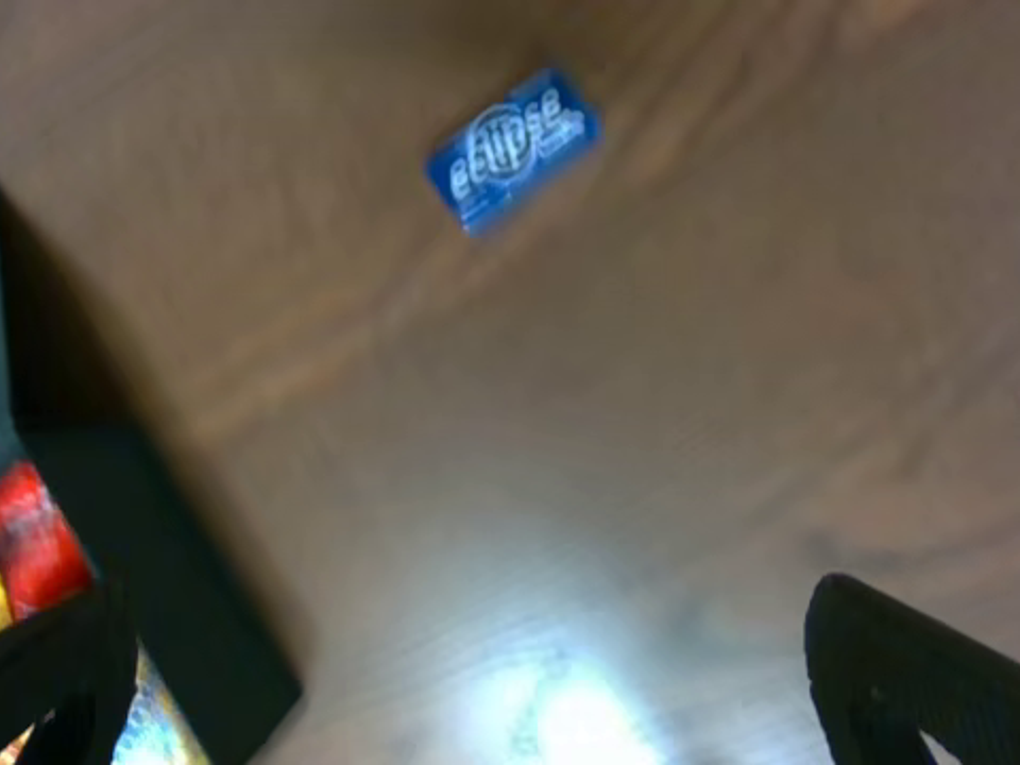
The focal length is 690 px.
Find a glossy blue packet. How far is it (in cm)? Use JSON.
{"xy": [538, 128], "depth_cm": 30.9}
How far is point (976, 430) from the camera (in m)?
0.300
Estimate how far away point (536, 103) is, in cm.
30.9
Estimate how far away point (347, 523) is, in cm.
35.6
